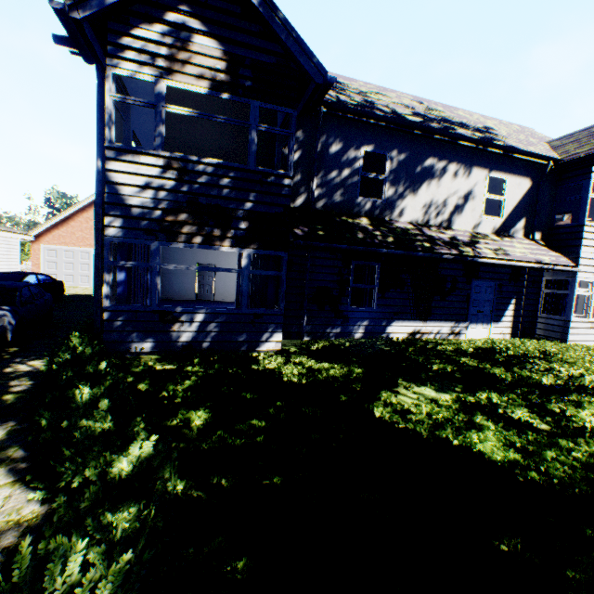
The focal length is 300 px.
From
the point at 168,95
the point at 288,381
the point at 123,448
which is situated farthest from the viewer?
the point at 168,95

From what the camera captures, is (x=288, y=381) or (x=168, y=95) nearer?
(x=288, y=381)

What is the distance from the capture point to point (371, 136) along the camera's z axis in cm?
924

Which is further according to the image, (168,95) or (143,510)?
(168,95)

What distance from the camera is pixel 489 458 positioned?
409cm

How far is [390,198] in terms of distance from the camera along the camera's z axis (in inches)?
379

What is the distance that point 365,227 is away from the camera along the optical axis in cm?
885

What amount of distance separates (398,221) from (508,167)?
506 centimetres

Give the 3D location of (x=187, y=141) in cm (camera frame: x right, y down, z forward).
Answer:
(-566, -807, 1542)

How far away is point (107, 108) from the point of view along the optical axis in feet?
20.5

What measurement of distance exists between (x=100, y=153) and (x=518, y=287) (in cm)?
1442

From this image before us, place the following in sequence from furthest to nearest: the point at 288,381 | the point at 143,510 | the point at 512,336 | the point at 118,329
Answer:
the point at 512,336, the point at 118,329, the point at 288,381, the point at 143,510

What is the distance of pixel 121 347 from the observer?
22.3 feet

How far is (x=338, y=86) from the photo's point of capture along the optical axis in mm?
11195

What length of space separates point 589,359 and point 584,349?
117 centimetres

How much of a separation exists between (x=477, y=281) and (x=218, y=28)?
1099cm

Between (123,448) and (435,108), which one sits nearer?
(123,448)

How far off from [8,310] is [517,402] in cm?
1246

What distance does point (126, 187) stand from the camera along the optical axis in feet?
21.4

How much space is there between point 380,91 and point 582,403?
45.0 feet

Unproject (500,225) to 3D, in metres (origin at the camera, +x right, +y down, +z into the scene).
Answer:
(7.57, -2.67, 11.03)

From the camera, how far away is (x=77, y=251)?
23.1 m

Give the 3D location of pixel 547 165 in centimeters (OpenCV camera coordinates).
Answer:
(925, -486, 1098)
